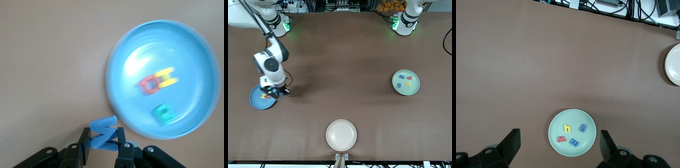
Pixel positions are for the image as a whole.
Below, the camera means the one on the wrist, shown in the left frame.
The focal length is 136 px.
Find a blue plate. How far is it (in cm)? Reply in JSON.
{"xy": [196, 52], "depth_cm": 25.0}
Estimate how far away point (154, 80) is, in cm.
23.7
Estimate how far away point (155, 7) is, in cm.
25.7
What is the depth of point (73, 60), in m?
0.22
